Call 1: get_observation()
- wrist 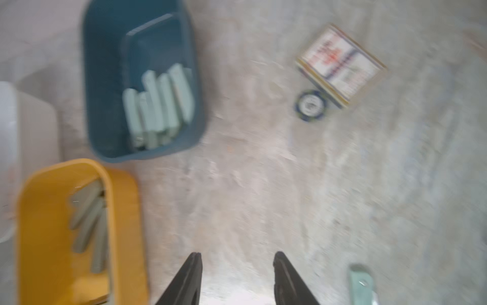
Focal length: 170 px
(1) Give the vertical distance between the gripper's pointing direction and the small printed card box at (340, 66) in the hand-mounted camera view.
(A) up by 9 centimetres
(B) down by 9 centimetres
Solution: (A)
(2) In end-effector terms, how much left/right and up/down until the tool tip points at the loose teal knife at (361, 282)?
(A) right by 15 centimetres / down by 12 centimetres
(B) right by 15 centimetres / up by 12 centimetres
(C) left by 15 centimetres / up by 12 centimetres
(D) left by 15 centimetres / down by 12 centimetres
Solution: (A)
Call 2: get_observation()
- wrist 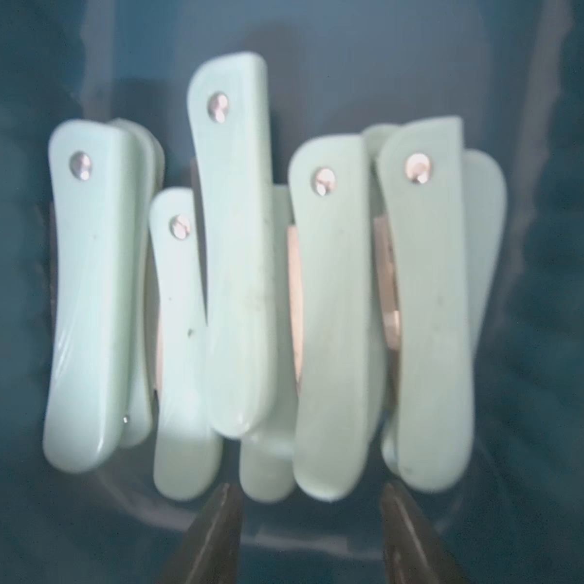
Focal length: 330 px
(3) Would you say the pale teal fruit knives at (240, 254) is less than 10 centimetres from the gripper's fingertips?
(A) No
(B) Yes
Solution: (B)
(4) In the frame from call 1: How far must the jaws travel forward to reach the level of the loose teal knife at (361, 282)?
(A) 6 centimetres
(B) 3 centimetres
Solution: (A)
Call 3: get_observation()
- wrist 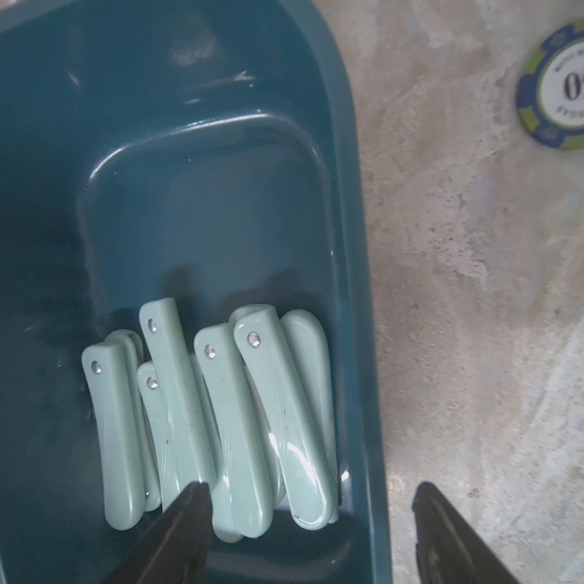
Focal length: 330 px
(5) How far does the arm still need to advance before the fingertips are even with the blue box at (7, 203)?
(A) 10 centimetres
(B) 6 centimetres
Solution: (A)
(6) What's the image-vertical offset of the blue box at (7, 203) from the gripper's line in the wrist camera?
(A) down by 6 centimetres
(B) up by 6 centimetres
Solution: (B)
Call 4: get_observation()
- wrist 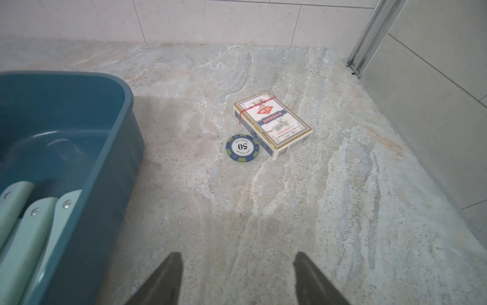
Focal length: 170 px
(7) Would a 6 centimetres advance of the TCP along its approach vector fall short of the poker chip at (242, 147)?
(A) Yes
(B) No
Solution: (A)
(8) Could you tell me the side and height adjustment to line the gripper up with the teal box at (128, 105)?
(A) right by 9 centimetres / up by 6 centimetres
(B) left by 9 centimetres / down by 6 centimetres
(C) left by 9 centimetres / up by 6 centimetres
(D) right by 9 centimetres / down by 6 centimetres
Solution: (C)
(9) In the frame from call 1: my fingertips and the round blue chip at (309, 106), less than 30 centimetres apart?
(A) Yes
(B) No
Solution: (A)
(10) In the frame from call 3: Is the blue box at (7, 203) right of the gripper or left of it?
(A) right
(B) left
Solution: (B)
